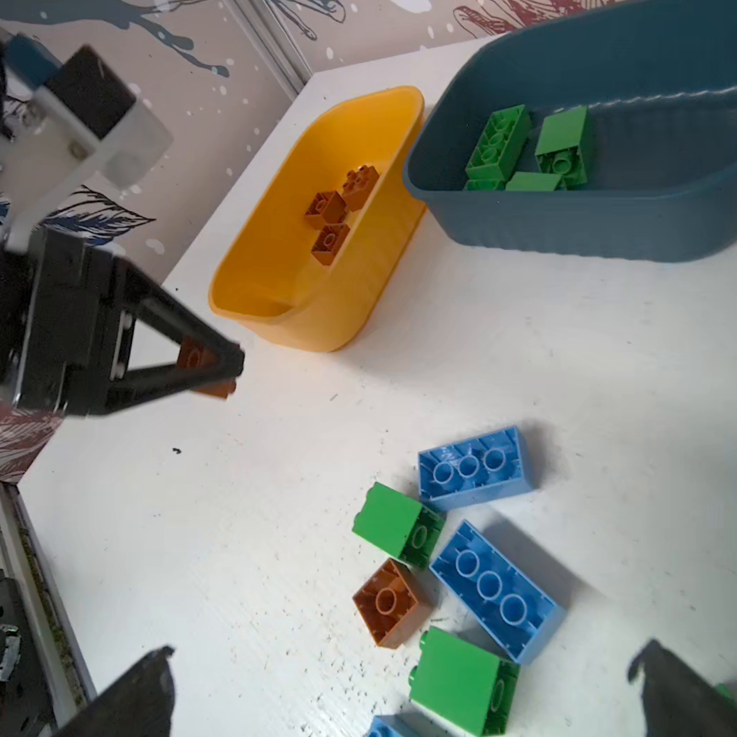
1. In OpenGL-style texture coordinates with v = 0 at the bottom of the image, which has the smaller v, the green brick at 492,164 or the green lego at 464,682?
(1) the green brick (2) the green lego
(2) the green lego
2. Which sideways direction, left or right, would not bring the gripper nearer to the blue brick at 515,610 as the camera sees it?
(1) right (2) left
(2) left
3. If an editor dragged the two together until they overlapped, respecting occlusion by depth, which of the green brick at 492,164 or the green lego at 464,682 would stay fully visible?
(1) the green lego (2) the green brick
(1) the green lego
4. To make the centring error on the blue brick at 515,610 worse, should the camera be rotated left or right?
(1) right (2) left
(2) left
